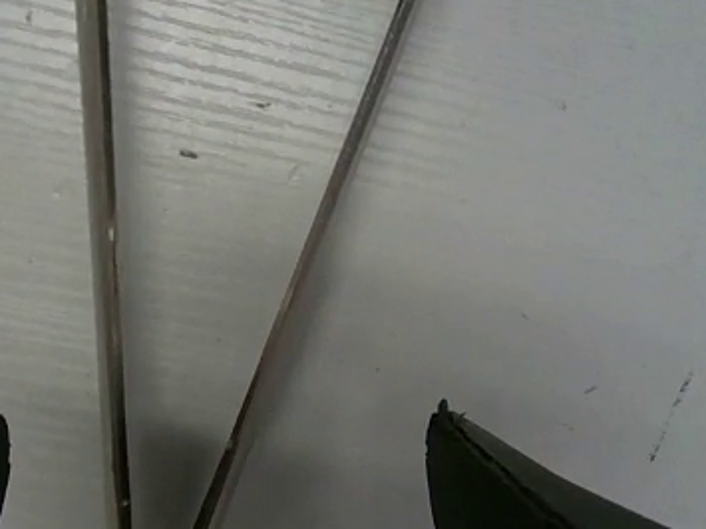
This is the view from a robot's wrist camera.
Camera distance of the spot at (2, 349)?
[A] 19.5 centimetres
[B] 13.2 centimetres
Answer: A
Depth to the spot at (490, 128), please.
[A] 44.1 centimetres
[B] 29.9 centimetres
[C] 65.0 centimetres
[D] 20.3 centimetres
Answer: D
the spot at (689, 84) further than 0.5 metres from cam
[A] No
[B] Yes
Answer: A
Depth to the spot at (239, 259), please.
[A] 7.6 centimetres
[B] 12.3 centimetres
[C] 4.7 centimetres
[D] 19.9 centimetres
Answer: D
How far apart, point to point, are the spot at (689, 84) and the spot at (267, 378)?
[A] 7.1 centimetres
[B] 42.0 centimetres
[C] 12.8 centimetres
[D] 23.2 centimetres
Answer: C
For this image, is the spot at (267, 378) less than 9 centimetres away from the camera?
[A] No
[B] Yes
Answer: A
